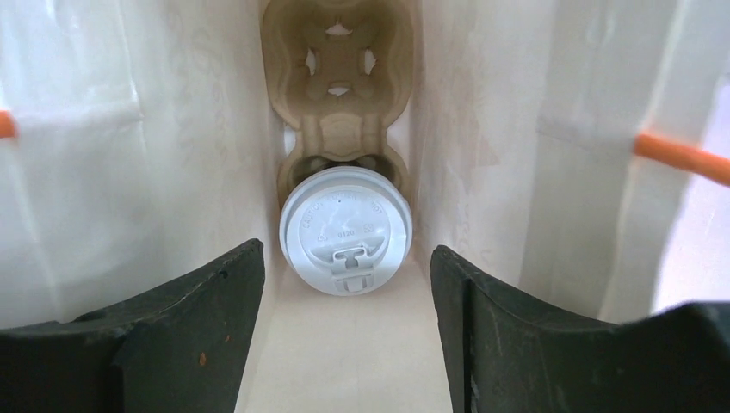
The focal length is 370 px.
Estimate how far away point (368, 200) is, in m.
0.246
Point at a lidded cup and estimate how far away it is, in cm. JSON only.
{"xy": [346, 225], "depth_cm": 24.6}
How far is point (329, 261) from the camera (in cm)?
24.8
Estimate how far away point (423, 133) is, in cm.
27.1
